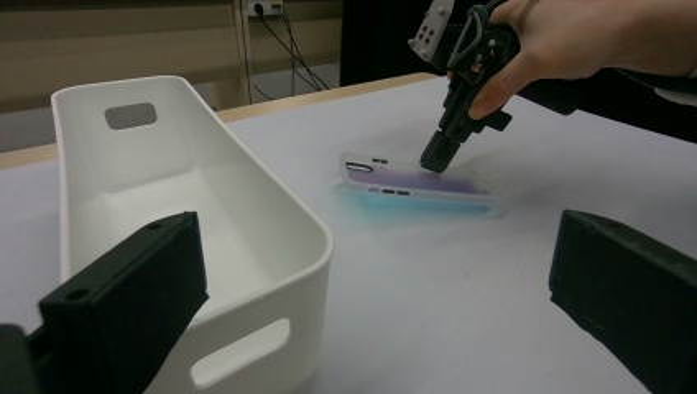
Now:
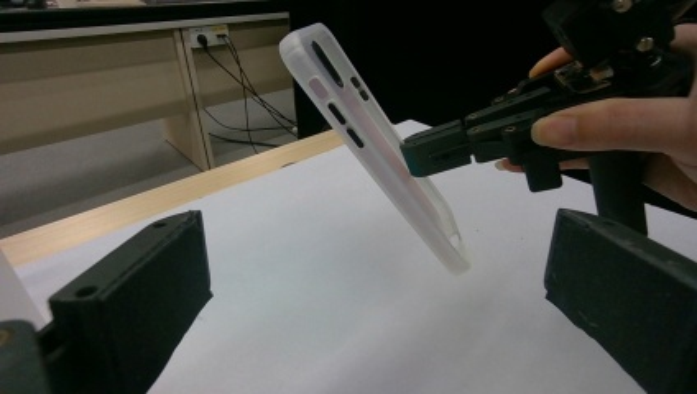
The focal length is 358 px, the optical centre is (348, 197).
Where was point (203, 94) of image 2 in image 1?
[254, 61]
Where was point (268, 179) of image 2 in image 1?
[344, 103]
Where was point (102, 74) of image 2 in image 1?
[169, 34]
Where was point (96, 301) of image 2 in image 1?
on the gripper
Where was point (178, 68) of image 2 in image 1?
[235, 34]
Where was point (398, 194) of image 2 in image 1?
moved
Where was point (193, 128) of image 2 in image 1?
[242, 93]
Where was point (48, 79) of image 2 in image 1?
[124, 35]
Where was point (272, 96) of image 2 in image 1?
[318, 68]
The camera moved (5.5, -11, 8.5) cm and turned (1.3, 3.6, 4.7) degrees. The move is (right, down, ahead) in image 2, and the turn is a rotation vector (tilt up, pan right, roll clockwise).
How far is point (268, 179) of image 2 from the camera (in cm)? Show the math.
Match in image 1: (344, 103)
Lens distortion: small
With the camera's turn undone = (344, 103) rotated by (-1.3, -3.6, -4.7) degrees = (314, 113)
Shift in y = 113 − 179 = -66 px
Pixels from centre = 113 − 197 = -84 px
Depth = (focal length × move down − pixels from centre × move ahead) ÷ shift = (358 × (-11) − (-84) × 8.5) ÷ (-66) = (-3938 − (-714)) ÷ (-66) = -3224 ÷ (-66) = 48.8 cm
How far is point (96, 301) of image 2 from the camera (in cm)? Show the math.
Match in image 1: it moves with the camera, so can't triangulate
Depth ≈ 5.5 cm
